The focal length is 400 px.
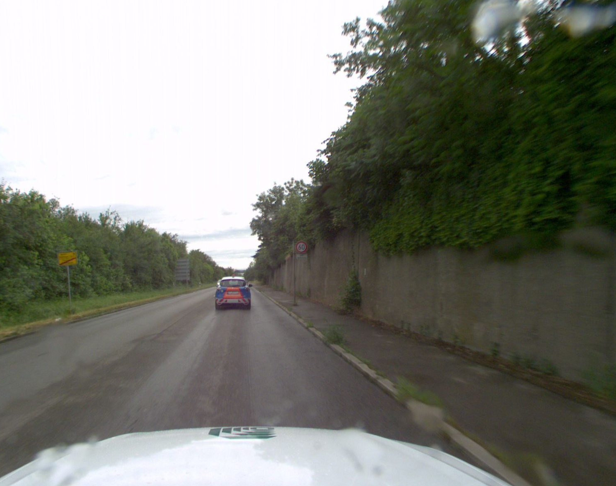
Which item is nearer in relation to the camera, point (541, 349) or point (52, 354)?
point (541, 349)

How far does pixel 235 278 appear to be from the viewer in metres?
18.1

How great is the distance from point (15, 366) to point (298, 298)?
19010mm

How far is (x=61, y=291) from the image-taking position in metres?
22.2

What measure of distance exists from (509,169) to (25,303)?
20.0 m

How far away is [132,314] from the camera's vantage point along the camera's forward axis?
1703 centimetres

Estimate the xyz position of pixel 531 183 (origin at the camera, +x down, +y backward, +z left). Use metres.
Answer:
(-0.75, -6.15, -2.92)

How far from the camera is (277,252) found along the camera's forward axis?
43.5m

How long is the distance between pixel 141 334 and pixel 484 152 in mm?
8630

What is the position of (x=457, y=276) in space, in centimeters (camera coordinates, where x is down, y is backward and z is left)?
(67, -848, -279)

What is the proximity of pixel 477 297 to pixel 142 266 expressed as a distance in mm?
38994

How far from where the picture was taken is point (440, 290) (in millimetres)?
9098

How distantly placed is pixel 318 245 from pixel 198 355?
1582 cm

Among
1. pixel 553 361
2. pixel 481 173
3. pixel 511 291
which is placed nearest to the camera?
pixel 553 361

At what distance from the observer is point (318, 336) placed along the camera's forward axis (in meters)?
9.44

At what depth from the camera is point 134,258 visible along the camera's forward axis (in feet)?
120

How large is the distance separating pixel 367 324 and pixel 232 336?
13.2ft

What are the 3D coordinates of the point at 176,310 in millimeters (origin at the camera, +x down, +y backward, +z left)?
(3103, -17695, 6196)

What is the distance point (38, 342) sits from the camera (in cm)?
934

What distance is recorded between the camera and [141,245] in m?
39.9

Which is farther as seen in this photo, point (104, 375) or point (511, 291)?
point (511, 291)

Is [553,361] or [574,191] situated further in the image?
[553,361]

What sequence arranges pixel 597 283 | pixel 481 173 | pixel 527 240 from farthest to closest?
1. pixel 481 173
2. pixel 527 240
3. pixel 597 283
